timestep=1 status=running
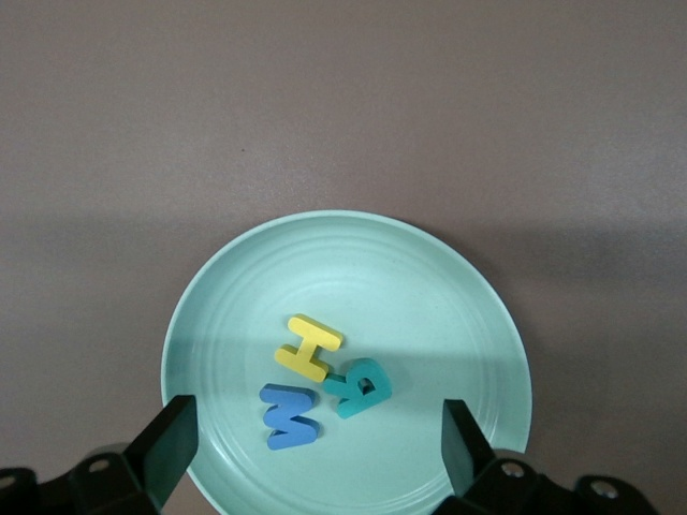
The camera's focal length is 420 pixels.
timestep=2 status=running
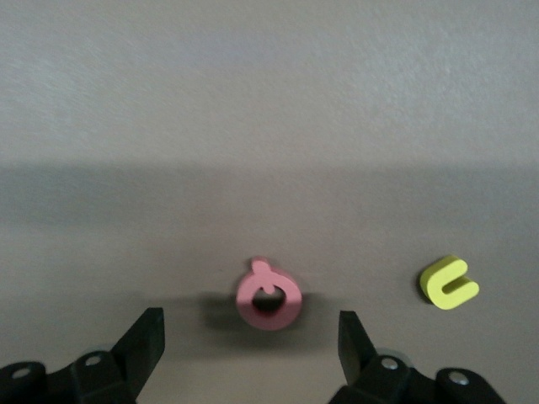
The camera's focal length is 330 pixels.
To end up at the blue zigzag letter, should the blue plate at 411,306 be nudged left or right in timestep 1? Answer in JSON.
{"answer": "left"}
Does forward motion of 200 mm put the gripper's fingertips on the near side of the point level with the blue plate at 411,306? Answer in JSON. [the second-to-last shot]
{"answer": false}
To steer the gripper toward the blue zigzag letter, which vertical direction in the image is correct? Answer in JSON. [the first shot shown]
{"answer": "down"}
